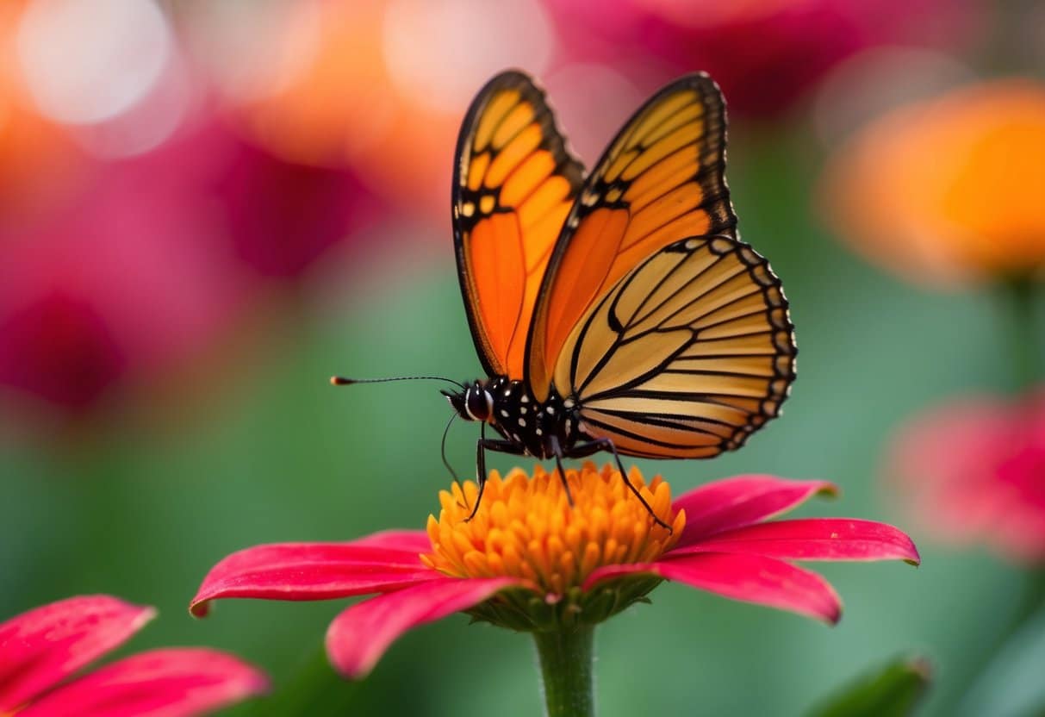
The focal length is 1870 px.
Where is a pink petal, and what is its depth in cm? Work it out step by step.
Position in the image: (743, 580)
Endpoints: (597, 570), (837, 595)
Apparent size = sqrt((837 - 597)^2 + (595 - 570)^2) = 241 px
Physical size ≈ 2.1 cm
Distance = focal length * physical size / apparent size = 1870 * 2.1 / 241 = 16.3 cm
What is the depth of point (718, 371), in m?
0.22
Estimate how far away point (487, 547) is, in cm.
18.2
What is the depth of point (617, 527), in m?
0.18
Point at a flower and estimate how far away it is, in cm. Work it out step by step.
Position in the image: (561, 558)
Endpoints: (201, 589), (906, 536)
Apparent size = sqrt((906 - 201)^2 + (589 - 536)^2) = 707 px
Physical size ≈ 6.8 cm
Distance = focal length * physical size / apparent size = 1870 * 6.8 / 707 = 18.0 cm
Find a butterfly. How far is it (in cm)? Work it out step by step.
Position in the image: (612, 284)
Endpoints: (525, 74), (681, 457)
Apparent size = sqrt((681 - 525)^2 + (457 - 74)^2) = 414 px
Physical size ≈ 4.7 cm
Distance = focal length * physical size / apparent size = 1870 * 4.7 / 414 = 21.2 cm
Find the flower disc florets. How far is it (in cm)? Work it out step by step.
Position in the image: (553, 543)
Endpoints: (421, 558), (681, 532)
Apparent size = sqrt((681 - 421)^2 + (558 - 532)^2) = 261 px
Physical size ≈ 2.5 cm
Distance = focal length * physical size / apparent size = 1870 * 2.5 / 261 = 17.9 cm
